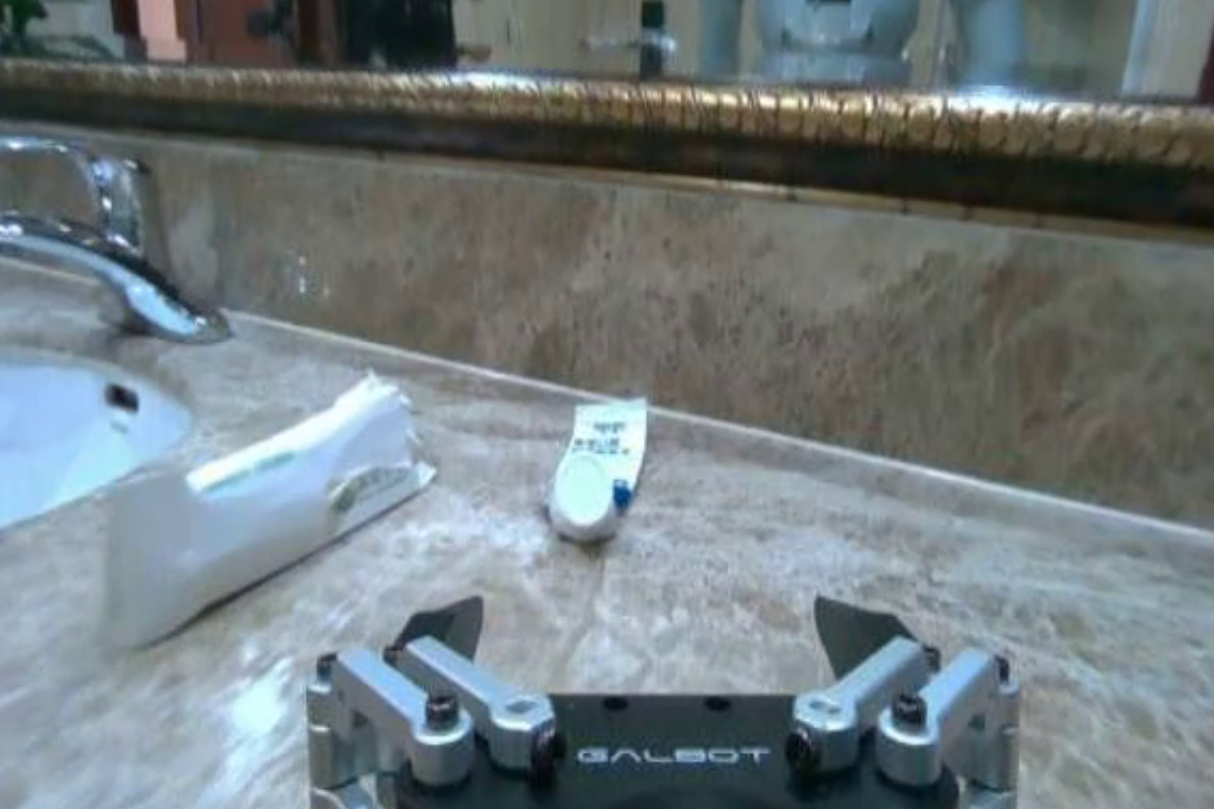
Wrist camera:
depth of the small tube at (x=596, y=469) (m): 0.350
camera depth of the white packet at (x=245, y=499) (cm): 29.7
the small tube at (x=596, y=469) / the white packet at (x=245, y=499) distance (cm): 15.8
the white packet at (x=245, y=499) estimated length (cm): 15.3
